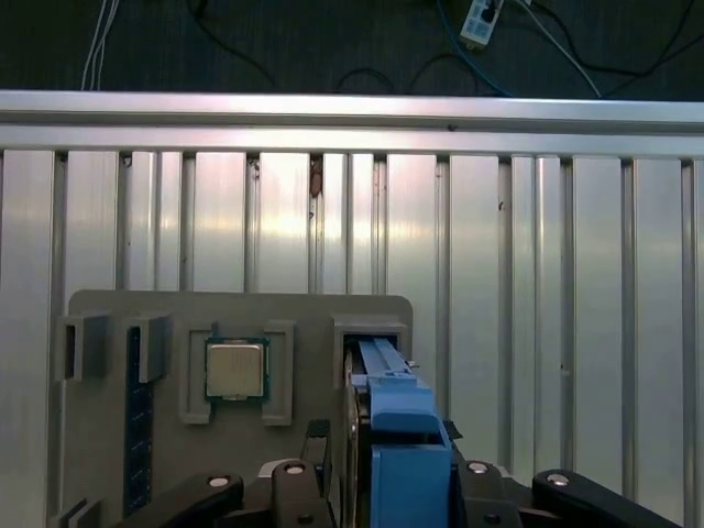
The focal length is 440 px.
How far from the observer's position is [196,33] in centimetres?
112.0

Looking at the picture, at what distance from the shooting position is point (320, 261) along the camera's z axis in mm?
276

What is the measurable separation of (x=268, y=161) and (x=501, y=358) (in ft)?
0.631

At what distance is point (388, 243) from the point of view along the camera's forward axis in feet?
0.901

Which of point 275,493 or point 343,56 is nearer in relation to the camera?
point 275,493

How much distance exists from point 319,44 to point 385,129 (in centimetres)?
98.5

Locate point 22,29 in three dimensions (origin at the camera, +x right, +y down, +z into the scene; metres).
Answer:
(-0.852, -0.627, 1.122)

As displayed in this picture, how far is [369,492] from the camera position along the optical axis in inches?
4.54

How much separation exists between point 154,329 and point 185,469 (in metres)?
0.087

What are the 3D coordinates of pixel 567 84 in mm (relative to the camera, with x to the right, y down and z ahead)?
(571, -490, 1136)

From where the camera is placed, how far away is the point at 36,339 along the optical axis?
268mm

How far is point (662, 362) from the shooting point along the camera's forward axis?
0.276 meters

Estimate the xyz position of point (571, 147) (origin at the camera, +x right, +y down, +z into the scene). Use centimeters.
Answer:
(14.2, -7.9, 27.8)

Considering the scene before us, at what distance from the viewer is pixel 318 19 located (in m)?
1.124

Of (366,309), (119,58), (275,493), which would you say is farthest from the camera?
(119,58)

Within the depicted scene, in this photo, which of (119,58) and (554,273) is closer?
(554,273)

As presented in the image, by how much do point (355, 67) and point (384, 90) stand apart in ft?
0.313

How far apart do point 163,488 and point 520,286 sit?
0.251m

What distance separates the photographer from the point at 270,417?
0.252 meters

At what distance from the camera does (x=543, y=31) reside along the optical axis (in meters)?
1.138

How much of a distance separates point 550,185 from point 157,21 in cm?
120.7

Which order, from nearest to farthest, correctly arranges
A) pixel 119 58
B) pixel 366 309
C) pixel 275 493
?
pixel 275 493, pixel 366 309, pixel 119 58
